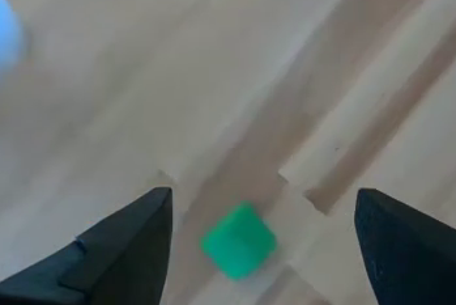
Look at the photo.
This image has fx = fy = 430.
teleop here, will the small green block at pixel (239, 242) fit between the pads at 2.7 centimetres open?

No

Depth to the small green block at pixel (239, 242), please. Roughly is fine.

25 centimetres

